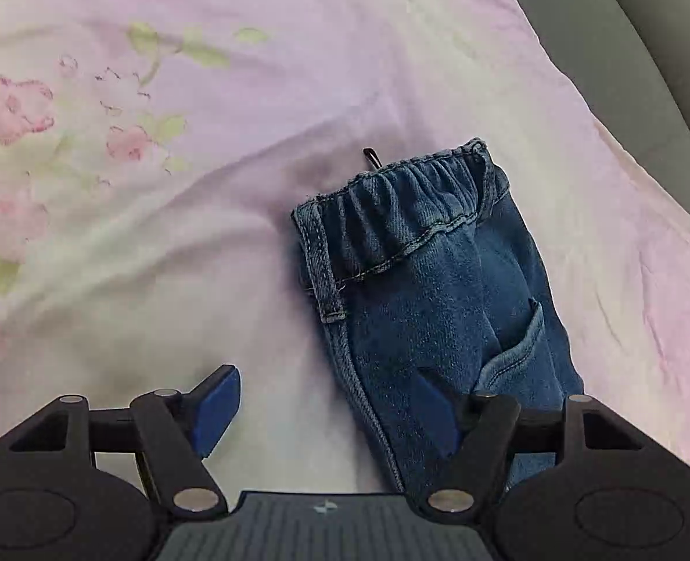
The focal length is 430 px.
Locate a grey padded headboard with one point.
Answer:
(672, 57)

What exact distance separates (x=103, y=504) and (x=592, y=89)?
117.8cm

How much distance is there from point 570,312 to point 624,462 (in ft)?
1.22

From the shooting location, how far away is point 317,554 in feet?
0.17

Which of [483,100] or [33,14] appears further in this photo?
[483,100]

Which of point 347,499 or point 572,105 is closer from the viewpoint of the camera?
point 347,499

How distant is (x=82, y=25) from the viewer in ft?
0.50

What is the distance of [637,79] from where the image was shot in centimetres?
81.8

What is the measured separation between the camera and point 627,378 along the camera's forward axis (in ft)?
1.53

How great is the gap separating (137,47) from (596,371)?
491 millimetres

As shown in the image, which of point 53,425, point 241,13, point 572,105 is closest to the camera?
point 53,425

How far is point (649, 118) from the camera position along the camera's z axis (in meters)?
0.84

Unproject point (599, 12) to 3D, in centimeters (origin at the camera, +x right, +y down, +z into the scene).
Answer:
(66.2, -67.6, 80.0)

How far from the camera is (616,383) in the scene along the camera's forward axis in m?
0.43

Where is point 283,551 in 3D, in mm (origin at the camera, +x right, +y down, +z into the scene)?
(-8, 37, 50)

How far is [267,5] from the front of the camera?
0.25 metres

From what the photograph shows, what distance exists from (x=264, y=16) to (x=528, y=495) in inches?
11.59

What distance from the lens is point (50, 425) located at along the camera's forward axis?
0.07 metres
